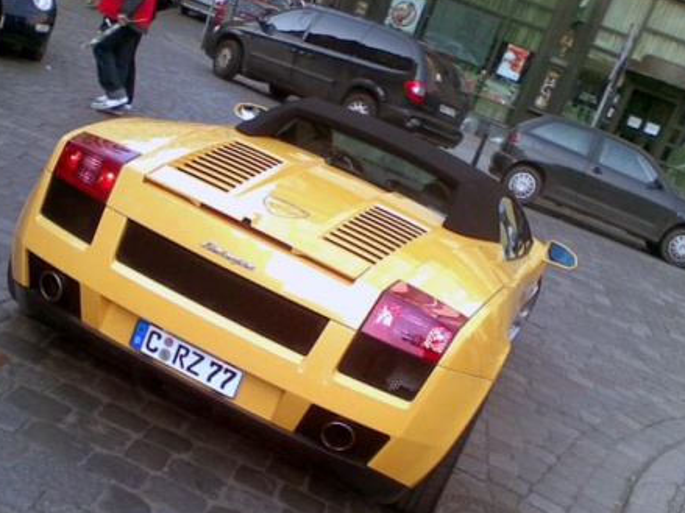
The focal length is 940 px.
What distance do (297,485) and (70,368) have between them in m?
1.09

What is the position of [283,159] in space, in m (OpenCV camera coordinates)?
(-0.26, -0.42, 4.10)

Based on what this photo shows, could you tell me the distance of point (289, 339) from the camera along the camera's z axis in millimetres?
3219

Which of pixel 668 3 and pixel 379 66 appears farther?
pixel 668 3

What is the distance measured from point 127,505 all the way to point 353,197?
154cm

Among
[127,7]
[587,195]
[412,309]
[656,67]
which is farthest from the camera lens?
[656,67]

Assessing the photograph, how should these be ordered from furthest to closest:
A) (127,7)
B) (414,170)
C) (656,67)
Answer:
1. (656,67)
2. (127,7)
3. (414,170)

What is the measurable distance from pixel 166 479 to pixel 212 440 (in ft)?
1.53

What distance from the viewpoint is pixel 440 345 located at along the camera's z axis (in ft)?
10.5

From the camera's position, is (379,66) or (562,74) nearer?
(379,66)

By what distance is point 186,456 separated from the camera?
3640 mm

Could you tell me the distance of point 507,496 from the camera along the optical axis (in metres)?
4.51

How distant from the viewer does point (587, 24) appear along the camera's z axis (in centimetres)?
2454

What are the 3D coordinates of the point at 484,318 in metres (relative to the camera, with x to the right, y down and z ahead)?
(0.50, 0.22, 3.38)

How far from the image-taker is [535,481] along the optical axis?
15.8 feet

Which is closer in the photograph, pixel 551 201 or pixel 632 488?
pixel 632 488

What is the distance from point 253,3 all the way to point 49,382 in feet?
87.3

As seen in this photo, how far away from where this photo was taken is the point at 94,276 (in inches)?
135

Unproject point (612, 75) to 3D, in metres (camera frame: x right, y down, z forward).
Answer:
(6.73, -4.51, 24.17)

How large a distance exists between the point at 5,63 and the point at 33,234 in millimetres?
7349

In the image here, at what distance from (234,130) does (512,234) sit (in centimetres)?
147

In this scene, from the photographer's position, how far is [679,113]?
24.7m

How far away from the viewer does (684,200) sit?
15.4m
